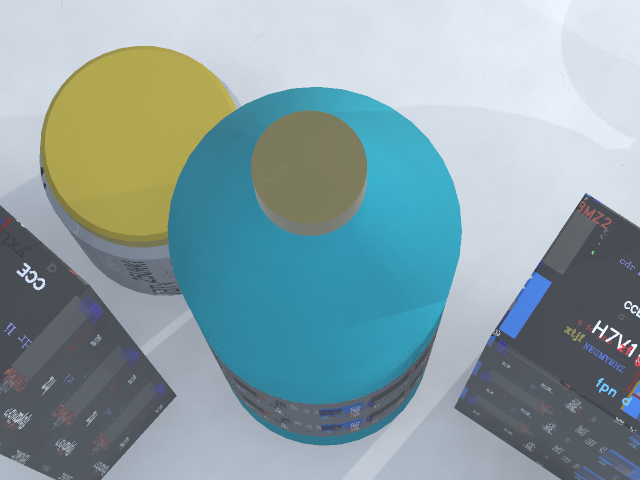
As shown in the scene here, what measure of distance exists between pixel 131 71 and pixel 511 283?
0.195 metres

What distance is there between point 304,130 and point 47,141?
0.233 m

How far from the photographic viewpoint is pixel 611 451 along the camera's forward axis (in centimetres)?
63.0

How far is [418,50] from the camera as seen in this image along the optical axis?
0.808 m

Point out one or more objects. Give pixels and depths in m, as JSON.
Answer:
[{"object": "bottle", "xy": [317, 258], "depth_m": 0.505}]

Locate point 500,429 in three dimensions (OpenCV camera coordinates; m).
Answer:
(0.073, 0.076, 0.748)

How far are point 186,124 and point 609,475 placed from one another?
202 mm

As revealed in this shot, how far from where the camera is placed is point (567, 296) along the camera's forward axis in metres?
0.579

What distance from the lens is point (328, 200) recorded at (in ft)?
1.565

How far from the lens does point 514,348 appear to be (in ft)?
1.890

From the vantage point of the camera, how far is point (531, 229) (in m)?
0.792

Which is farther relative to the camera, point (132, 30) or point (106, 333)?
point (132, 30)

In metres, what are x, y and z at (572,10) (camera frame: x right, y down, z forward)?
(0.110, -0.100, 0.811)

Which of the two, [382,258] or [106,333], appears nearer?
[382,258]

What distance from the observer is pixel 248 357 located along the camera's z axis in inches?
21.56

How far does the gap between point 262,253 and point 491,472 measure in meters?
0.291

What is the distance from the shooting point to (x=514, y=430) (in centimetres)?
72.7

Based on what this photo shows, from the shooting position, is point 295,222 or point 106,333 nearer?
point 295,222
